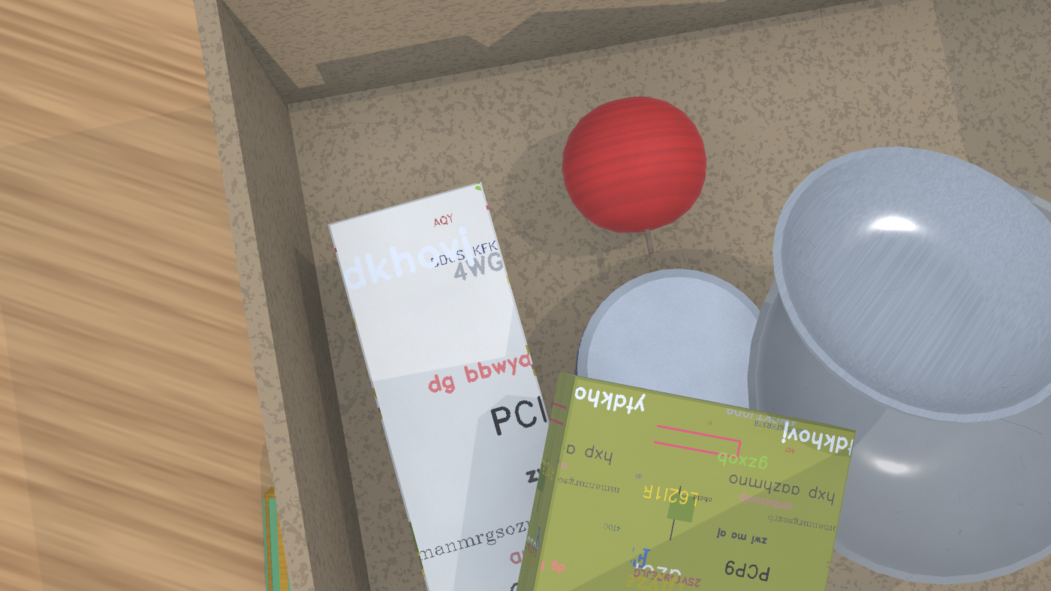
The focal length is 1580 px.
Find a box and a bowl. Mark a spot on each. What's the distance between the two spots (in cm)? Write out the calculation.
Box: at (449, 381), depth ≈ 60.0 cm
Bowl: at (920, 283), depth ≈ 58.1 cm
Offset across the image ≈ 17.8 cm
Depth offset = 60.0 - 58.1 = 1.9 cm
Total distance = √(offset across the image² + depth offset²) = √(17.8² + 1.9²) = 17.9 cm
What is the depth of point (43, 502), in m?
0.69
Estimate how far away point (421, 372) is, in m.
0.60
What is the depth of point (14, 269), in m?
0.70
